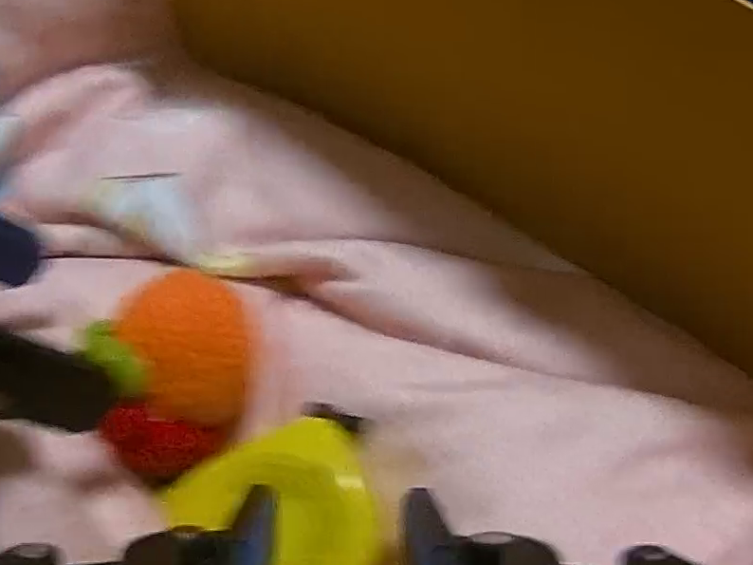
will need to grip the orange ball, how wide is it
(Unit: mm) Tell me briefly.
Answer:
The width of the orange ball is 28mm.
Distance of the box located at 630,113 relative to the orange ball located at 188,323 (mm)? Answer in a sentence.
Answer:
The distance from the orange ball located at 188,323 to the box located at 630,113 is 122mm.
Estimate the distance between the camera and the box located at 630,113. (Unit: mm) Answer in a sentence.
Answer:
The box located at 630,113 appears at a camera distance of 163mm.
Report the depth value at the orange ball. (Unit: mm) Tell me briefly.
Answer:
From the lens, the orange ball is about 170mm away.
